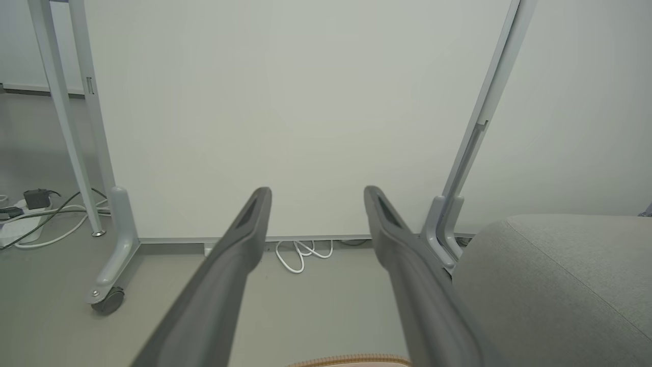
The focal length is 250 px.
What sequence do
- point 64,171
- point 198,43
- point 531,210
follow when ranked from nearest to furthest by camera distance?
point 198,43 → point 531,210 → point 64,171

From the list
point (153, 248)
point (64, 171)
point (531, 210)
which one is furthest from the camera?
point (64, 171)

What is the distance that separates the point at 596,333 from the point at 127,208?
0.996 metres

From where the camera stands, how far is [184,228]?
28.10 inches

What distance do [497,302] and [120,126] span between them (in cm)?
92.5

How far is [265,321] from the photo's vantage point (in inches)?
24.12

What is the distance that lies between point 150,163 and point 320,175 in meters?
0.442

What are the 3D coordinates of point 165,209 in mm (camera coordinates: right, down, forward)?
(-444, 92, 678)

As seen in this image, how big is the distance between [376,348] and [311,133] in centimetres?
55.7

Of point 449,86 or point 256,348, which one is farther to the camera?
point 449,86

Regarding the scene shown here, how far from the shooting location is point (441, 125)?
2.382 feet

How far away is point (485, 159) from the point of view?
0.811m

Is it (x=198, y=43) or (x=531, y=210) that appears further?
(x=531, y=210)

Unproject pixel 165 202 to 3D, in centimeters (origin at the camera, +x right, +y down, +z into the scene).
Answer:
(-43.9, 7.3, 66.9)

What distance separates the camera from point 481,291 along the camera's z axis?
548 mm

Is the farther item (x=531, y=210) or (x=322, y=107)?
(x=531, y=210)

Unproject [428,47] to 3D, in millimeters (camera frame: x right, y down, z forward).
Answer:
(258, -327, 622)

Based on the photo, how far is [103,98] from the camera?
0.536 m

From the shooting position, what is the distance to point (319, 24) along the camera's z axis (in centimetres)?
55.8

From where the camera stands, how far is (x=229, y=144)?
636 mm

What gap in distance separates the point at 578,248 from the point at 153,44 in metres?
0.940

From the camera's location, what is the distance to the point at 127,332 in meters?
0.538

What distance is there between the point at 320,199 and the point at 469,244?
41.6 cm
